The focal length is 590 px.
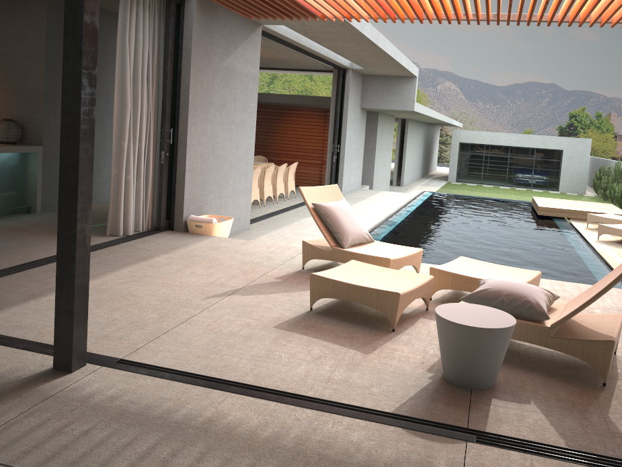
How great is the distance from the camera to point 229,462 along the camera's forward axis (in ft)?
8.52

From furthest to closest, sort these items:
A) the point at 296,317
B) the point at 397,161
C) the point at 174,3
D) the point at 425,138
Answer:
the point at 425,138, the point at 397,161, the point at 174,3, the point at 296,317

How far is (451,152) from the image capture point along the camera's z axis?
30994 millimetres

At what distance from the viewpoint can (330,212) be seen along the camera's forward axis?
5.95 m

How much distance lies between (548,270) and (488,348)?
5.31 metres

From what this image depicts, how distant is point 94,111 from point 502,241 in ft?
27.5

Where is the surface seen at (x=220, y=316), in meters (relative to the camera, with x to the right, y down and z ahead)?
(-0.66, 0.61, 4.48)

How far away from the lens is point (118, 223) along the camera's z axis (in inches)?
272

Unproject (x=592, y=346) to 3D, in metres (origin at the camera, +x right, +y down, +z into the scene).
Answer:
(1.72, 0.69, 3.68)

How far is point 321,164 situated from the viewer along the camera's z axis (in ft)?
65.9

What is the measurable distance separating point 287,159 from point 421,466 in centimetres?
1816

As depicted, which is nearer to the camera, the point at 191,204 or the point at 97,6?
the point at 97,6

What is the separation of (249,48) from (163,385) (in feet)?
21.5

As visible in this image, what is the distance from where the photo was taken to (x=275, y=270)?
5963 millimetres

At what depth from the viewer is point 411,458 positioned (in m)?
2.72

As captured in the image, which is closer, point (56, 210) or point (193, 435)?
point (193, 435)

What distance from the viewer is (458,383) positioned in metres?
3.54

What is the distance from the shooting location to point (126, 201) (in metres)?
6.96

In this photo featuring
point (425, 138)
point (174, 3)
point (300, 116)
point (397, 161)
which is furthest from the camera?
point (425, 138)

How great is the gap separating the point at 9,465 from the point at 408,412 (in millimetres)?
1978

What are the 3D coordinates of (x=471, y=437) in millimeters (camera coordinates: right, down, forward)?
(769, 970, 2923)

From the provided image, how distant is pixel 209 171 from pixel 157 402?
17.4 feet
